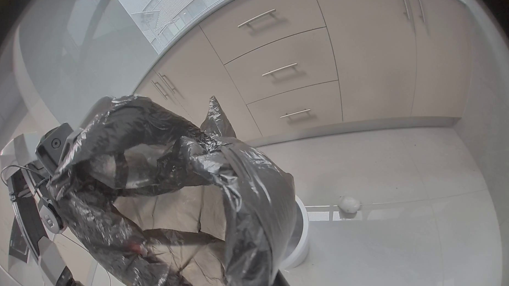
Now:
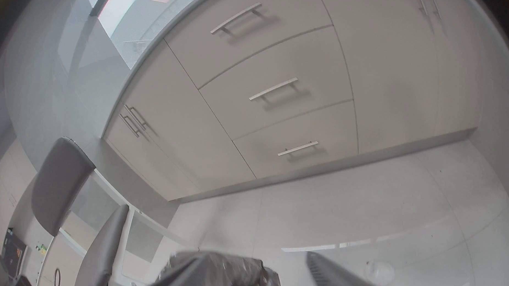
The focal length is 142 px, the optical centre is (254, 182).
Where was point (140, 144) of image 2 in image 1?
[166, 106]
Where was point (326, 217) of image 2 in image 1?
[314, 166]
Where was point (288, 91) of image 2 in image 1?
[290, 71]
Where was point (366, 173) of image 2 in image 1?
[350, 139]
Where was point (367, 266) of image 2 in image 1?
[339, 198]
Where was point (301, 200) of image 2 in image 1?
[296, 155]
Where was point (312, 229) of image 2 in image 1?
[302, 174]
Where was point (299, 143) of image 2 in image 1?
[297, 109]
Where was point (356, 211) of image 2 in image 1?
[337, 164]
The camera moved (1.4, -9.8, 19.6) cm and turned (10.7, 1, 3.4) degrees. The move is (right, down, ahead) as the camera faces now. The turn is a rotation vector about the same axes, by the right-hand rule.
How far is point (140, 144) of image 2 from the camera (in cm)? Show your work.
In image 1: (166, 106)
Lens distortion: too large to triangulate
Depth by eye ≈ 62.1 cm
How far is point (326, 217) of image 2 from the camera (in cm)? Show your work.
In image 1: (314, 166)
Lens distortion: too large to triangulate
Depth by eye ≈ 50.0 cm
